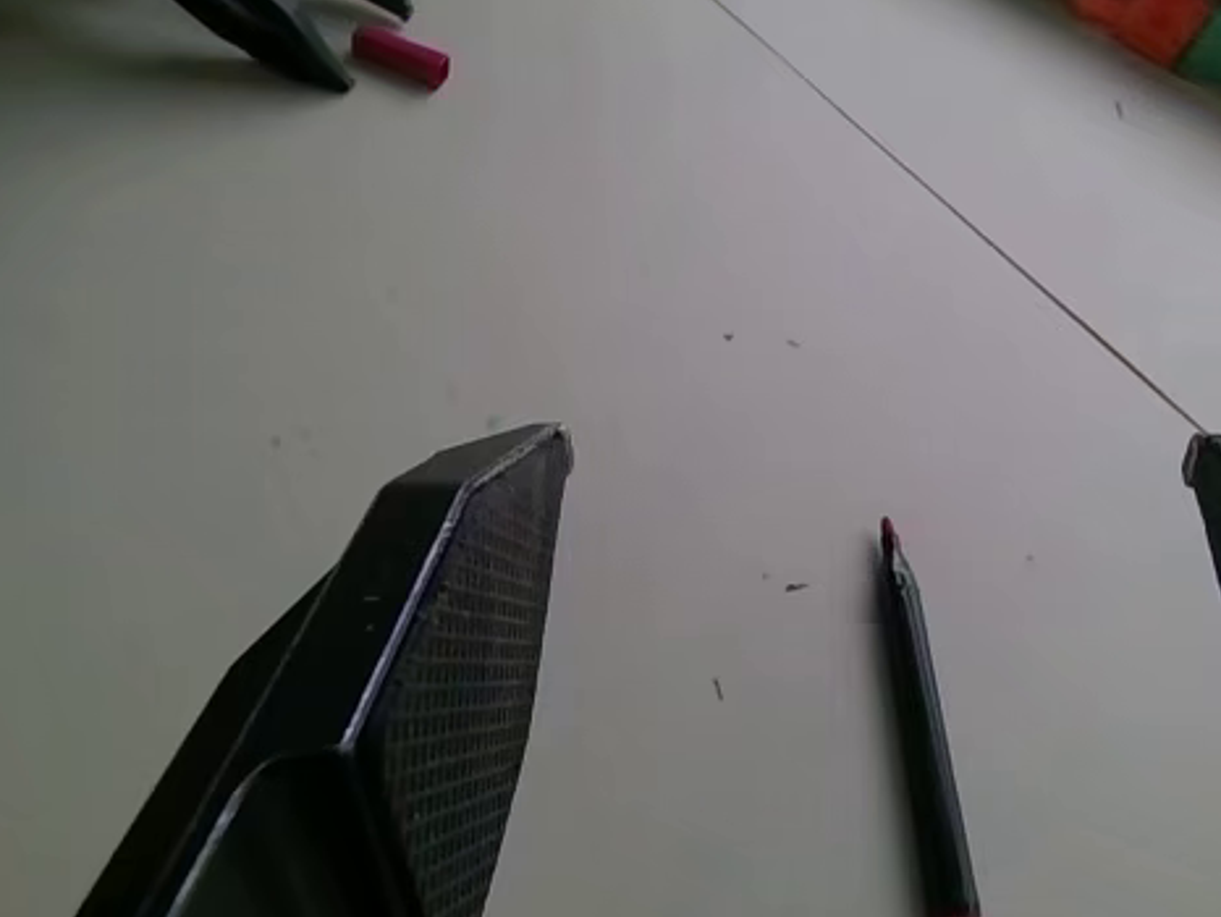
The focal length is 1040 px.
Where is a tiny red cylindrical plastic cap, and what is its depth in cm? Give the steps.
Pixel: (417, 61)
Opposite edges: (353, 35), (445, 73)
Apparent span = √((445 − 353)² + (73 − 35)²) = 100 px
True span ≈ 3.5 cm
Distance from the camera = focal length × true span / apparent span = 1040 × 3.5 / 100 = 36.4 cm
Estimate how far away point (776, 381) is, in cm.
32.0
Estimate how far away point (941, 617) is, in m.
0.277
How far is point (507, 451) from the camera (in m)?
0.088
